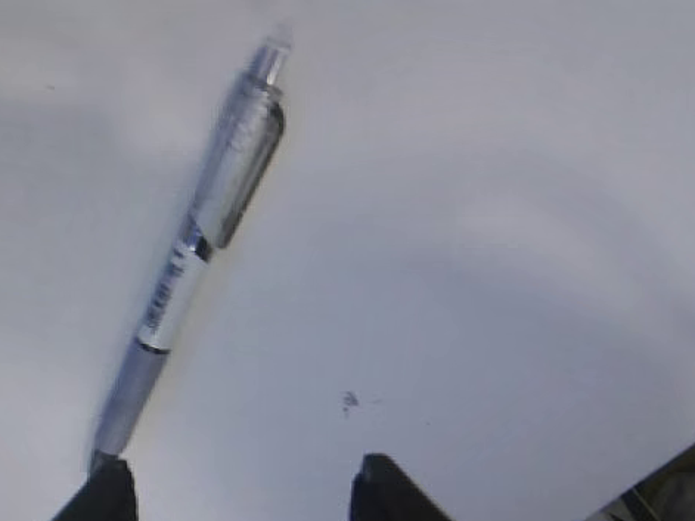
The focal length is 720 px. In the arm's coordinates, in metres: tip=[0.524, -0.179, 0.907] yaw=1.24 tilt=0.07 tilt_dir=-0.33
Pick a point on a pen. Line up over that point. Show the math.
Pen: at (192, 266)
Going straight down, the gripper lands at: (232, 242)
Gap right in the picture ≈ -0.011 m
Gap up in the picture ≈ -0.005 m
Picture right, in the arm's axes = (cos(yaw), sin(yaw)) = (cos(1.24), sin(1.24)) = (0.325, 0.946)
Picture up, in the arm's axes = (-sin(yaw), cos(yaw)) = (-0.946, 0.325)
Move = gap right × picture right + gap up × picture up = -0.011 × (0.325, 0.946) + (-0.005) × (-0.946, 0.325) = (0.001, -0.012) m
Goal = tip + move = (0.524, -0.179) + (0.001, -0.012) = (0.525, -0.191) m
Distance to move = √(0.001² + (-0.012)²) = 0.012 m
Lined up before moving (within 0.02 m)? 0.012 < 0.02, so yes
